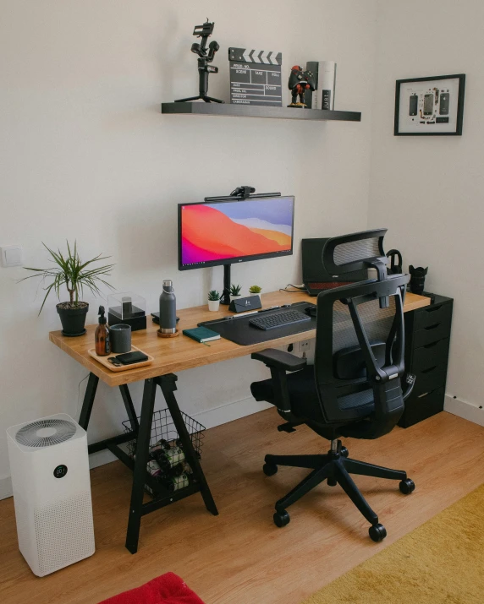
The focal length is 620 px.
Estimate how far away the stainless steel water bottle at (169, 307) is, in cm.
270.1
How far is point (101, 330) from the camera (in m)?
2.46
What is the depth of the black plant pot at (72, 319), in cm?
265.0
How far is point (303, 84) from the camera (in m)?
3.23
